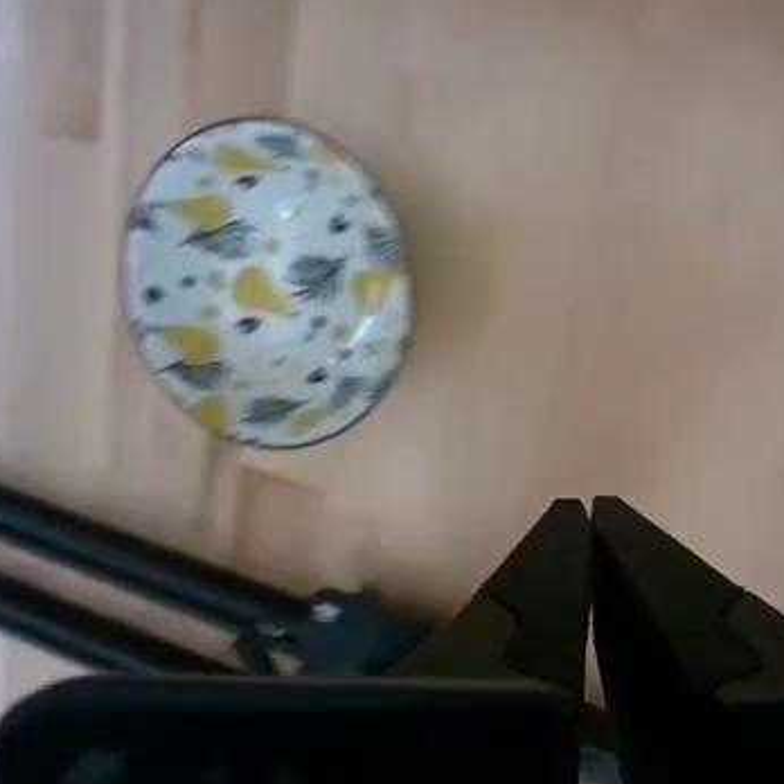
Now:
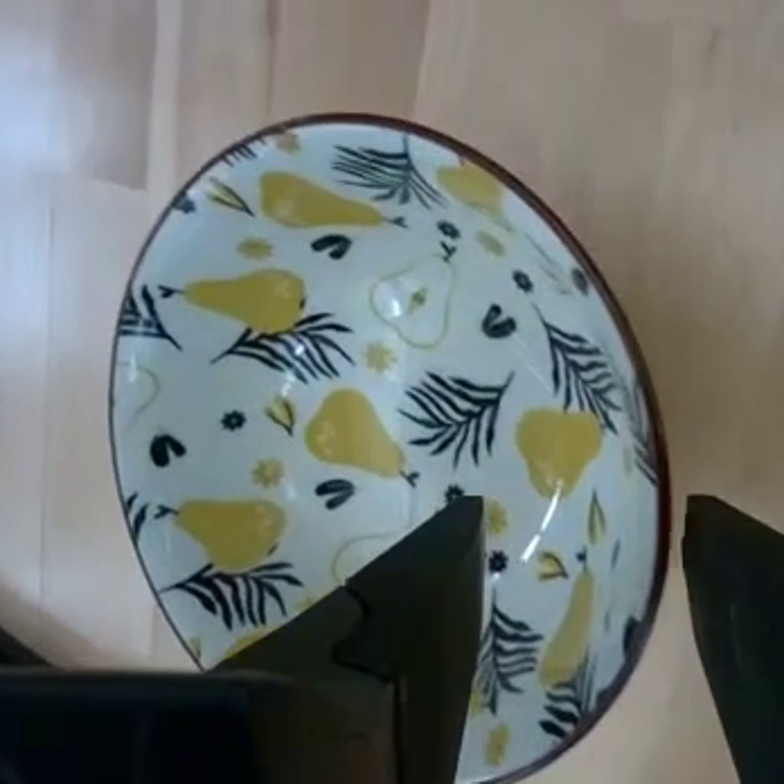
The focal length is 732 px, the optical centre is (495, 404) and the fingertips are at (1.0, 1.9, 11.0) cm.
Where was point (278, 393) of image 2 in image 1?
[214, 266]
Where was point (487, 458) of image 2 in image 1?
[334, 300]
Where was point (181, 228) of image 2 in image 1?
[169, 170]
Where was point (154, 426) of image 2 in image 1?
[147, 281]
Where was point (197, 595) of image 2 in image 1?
[177, 372]
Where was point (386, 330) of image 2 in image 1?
[275, 229]
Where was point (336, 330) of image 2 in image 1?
[248, 229]
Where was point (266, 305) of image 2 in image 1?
[210, 214]
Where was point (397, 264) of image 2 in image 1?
[281, 193]
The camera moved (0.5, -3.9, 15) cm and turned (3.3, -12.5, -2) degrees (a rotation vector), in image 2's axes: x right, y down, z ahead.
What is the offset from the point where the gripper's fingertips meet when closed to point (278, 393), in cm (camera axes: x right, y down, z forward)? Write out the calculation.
Match in image 1: (214, 266)
Lens distortion: small
With the camera's turn undone = (214, 266) rotated by (-3.3, 12.5, 2) degrees = (391, 309)
Parallax in x = 391 - 278 = 113 px
Pixels from centre = 391 - 495 = -104 px
Depth = (focal length * move right - pixels from centre * move ahead) / parallax = (732 * 0.5 - (-104) * 15) / 113 = (366 - (-1560)) / 113 = 1926 / 113 = 17.0 cm
Right of the camera = (x - centre x) * depth / focal length = (278 - 495) * 17.0 / 732 = -5.0 cm
Down from the camera = (y - centre y) * depth / focal length = (393 - 404) * 17.0 / 732 = -0.3 cm
From the fingertips = (right, down, depth) - fingertips = (-5.0, -0.3, 17.0) - (1.0, 1.9, 11.0) = (-6.0, -2.2, 6.0) cm
Between the fingers? no
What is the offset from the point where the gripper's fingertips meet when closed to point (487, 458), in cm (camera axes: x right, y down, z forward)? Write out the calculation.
Match in image 1: (334, 300)
Lens distortion: small
With the camera's turn undone = (334, 300) rotated by (-3.3, 12.5, 2) degrees = (500, 342)
Parallax in y = 342 - 458 = -116 px
Pixels from centre = 342 - 404 = -62 px
Depth = (focal length * move down - pixels from centre * move ahead) / parallax = (732 * (-3.9) - (-62) * 15) / (-116) = (-2854.8 - (-930)) / (-116) = -1924.8 / (-116) = 16.6 cm
Right of the camera = (x - centre x) * depth / focal length = (487 - 495) * 16.6 / 732 = -0.2 cm
Down from the camera = (y - centre y) * depth / focal length = (458 - 404) * 16.6 / 732 = 1.2 cm
From the fingertips = (right, down, depth) - fingertips = (-0.2, 1.2, 16.6) - (1.0, 1.9, 11.0) = (-1.2, -0.7, 5.6) cm
Between the fingers? no
